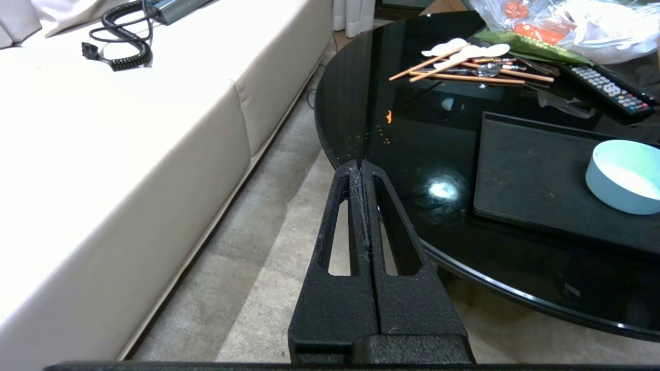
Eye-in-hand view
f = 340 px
Please tell me the depth of the spot at pixel 417,71 as seen from the camera.
Answer: Approx. 76.6 centimeters.
What distance is the spot at pixel 35,34 from the camera at?
Answer: Approx. 101.7 centimeters.
Can you tell me which is farther away, the spot at pixel 164,107 or the spot at pixel 567,262?
Answer: The spot at pixel 164,107.
depth from camera for the spot at pixel 135,58
Answer: Approx. 87.4 centimeters.
From the camera's point of view, is the spot at pixel 48,72 or the spot at pixel 426,204 farther away?
Answer: The spot at pixel 48,72.
